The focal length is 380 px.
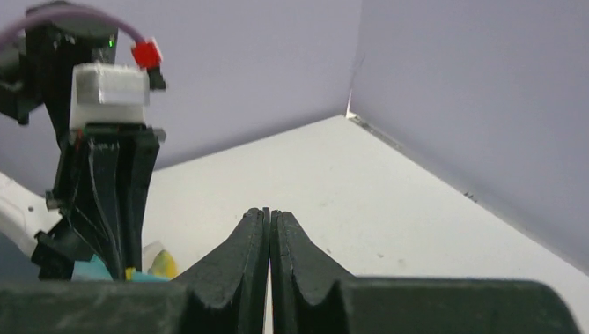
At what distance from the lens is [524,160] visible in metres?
0.752

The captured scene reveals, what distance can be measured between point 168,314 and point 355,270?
0.649m

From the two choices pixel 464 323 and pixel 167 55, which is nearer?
pixel 464 323

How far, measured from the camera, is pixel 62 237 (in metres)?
0.489

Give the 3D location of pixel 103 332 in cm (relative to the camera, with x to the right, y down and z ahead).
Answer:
(-1.6, 1.3, 3.0)

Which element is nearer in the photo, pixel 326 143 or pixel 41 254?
pixel 41 254

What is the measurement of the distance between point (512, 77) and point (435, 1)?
22.6cm

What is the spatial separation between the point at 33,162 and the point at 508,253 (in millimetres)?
913

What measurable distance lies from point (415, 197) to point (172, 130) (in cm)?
55.3

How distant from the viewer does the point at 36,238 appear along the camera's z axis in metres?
0.475

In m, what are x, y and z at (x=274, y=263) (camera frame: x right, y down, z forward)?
(-0.005, 0.023, 0.090)

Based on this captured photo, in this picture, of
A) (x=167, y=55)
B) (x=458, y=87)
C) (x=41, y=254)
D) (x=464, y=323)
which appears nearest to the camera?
(x=464, y=323)

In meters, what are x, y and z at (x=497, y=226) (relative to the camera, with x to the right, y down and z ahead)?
(0.401, 0.118, 0.770)

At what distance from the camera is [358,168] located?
905 mm

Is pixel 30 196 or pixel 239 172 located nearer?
pixel 30 196

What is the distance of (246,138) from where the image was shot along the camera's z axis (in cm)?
98.5

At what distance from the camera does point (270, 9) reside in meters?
0.831

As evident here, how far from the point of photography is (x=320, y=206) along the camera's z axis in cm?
79.2

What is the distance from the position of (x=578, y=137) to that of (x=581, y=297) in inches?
10.39

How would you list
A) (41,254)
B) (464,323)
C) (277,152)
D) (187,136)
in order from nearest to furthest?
(464,323)
(41,254)
(187,136)
(277,152)

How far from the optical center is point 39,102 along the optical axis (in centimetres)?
35.8

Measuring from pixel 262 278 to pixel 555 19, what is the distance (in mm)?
744

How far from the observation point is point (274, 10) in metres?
0.839
